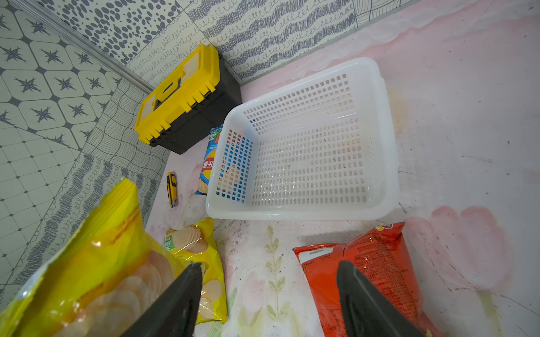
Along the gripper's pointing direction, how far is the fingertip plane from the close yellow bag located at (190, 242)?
24 cm
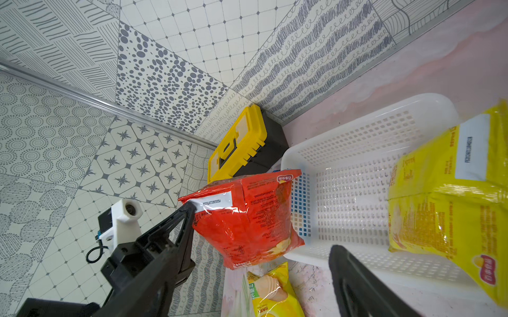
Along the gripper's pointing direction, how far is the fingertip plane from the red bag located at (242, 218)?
11 cm
